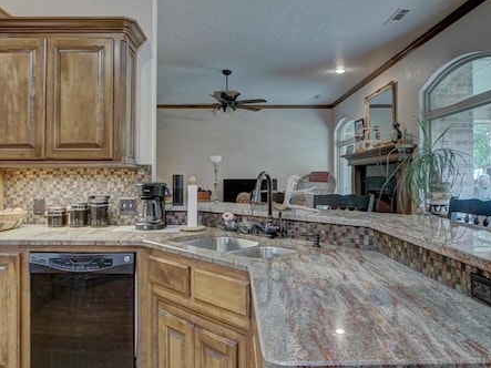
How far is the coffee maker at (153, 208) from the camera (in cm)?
251.8
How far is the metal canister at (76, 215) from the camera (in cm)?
261.9
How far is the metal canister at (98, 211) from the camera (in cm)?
264.8
